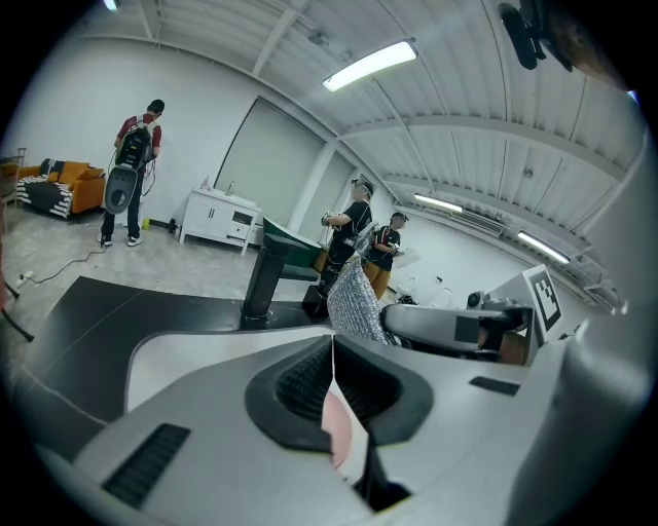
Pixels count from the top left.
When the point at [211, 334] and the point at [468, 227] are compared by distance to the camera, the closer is the point at [211, 334].
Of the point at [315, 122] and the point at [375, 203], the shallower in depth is the point at [315, 122].
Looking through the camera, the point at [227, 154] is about 6.1 feet away.
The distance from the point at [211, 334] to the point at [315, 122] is 11.1 feet.
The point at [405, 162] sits 8.7 feet from the camera.
